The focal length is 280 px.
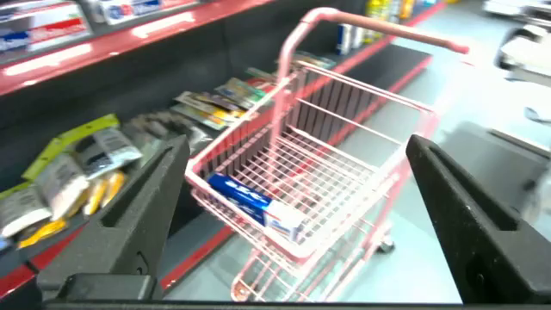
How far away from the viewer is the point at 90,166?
2.609 ft

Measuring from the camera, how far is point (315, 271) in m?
1.118

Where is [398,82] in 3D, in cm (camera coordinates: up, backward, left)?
(46.9, -172.1, -79.5)

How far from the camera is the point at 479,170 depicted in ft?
4.971

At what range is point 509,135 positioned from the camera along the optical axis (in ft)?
5.320

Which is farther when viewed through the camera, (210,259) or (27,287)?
(210,259)

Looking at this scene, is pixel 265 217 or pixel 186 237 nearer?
pixel 265 217

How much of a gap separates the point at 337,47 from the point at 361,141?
0.544 m

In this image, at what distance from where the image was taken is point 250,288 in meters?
1.068

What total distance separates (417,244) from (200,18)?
1208 millimetres

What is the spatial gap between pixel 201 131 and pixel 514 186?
1595 millimetres

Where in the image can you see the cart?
(345,172)

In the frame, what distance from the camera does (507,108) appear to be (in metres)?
1.841

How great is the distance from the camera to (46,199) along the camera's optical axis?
802 mm

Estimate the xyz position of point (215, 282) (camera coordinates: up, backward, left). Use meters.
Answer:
(-0.494, -1.133, 0.210)

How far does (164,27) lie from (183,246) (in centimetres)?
80.0

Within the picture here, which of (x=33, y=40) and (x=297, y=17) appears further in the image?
(x=297, y=17)

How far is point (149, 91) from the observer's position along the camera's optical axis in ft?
3.370
